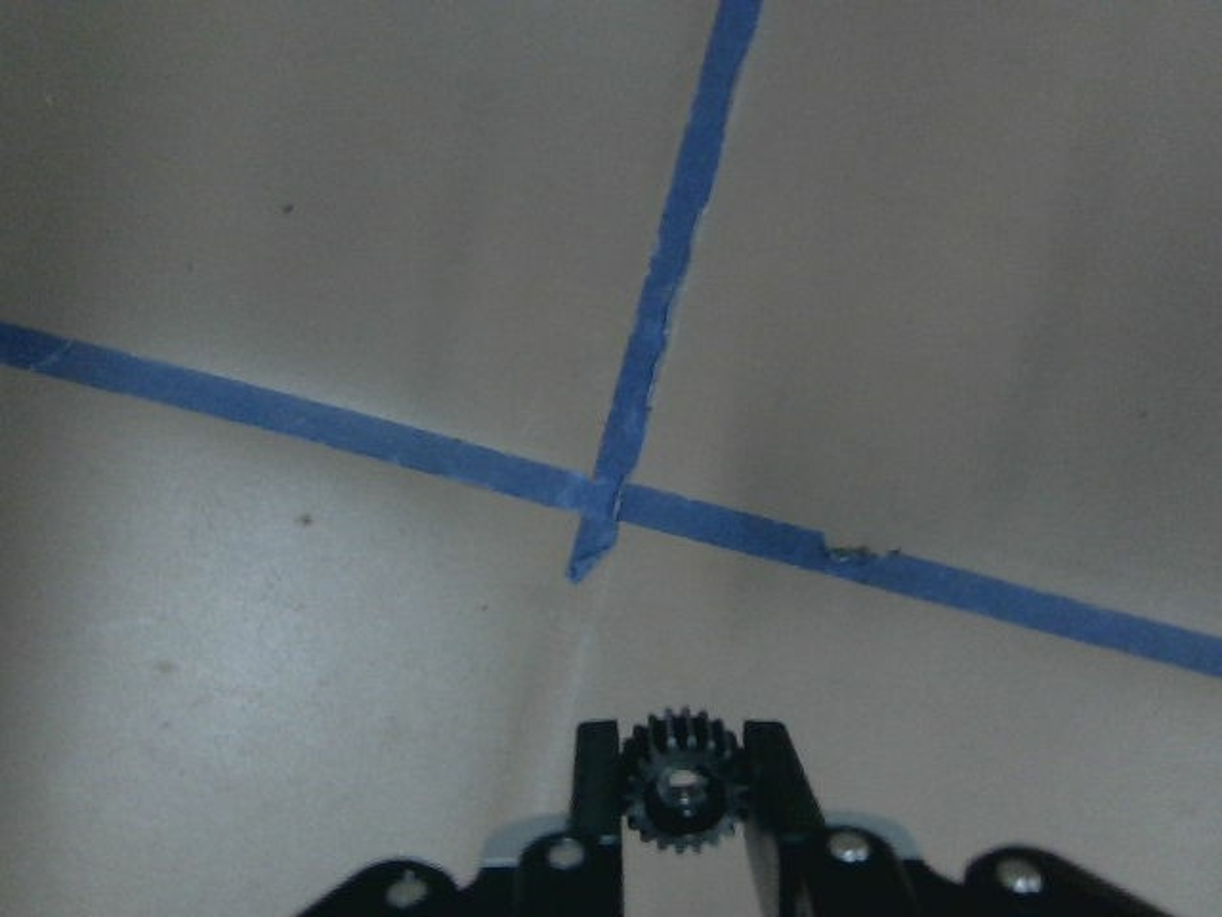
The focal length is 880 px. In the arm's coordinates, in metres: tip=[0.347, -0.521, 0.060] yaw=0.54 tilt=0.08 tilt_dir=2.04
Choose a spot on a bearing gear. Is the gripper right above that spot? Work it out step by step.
Bearing gear: pixel (684, 791)
Where the gripper would land: (682, 784)
Gap right in the image ≈ 0.000 m
Gap up in the image ≈ 0.001 m
Image right, in the arm's axes = (cos(yaw), sin(yaw)) = (cos(0.54), sin(0.54)) = (0.858, 0.514)
Image up, in the arm's axes = (-sin(yaw), cos(yaw)) = (-0.514, 0.858)
Move = gap right · image right + gap up · image up = 0.000 · (0.858, 0.514) + 0.001 · (-0.514, 0.858) = (-0.001, 0.001) m
New position = tip + move = (0.347, -0.521) + (-0.001, 0.001) = (0.346, -0.520) m
Length of the move = √((-0.001)² + 0.001²) = 0.001 m
Lined up (within 0.02 m)? 0.001 < 0.02, so yes
